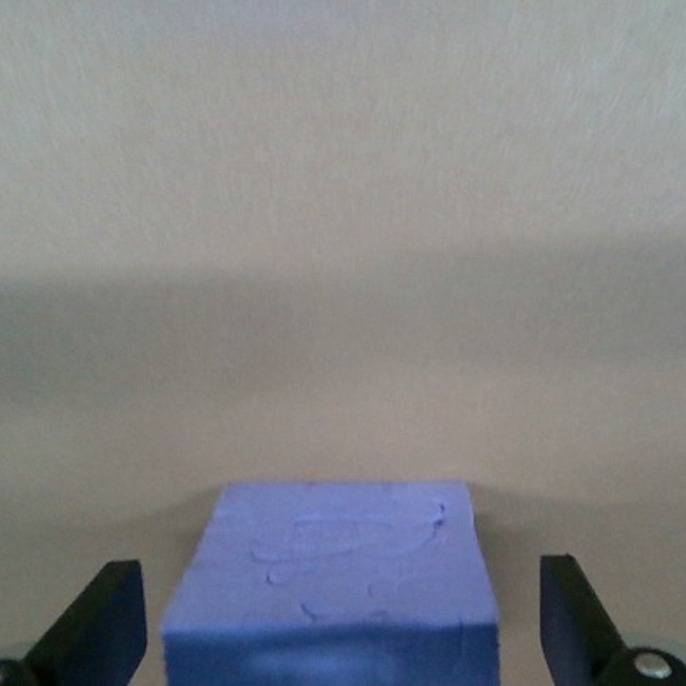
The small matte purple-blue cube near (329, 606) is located 1.7 in from the end effector's fingertips.
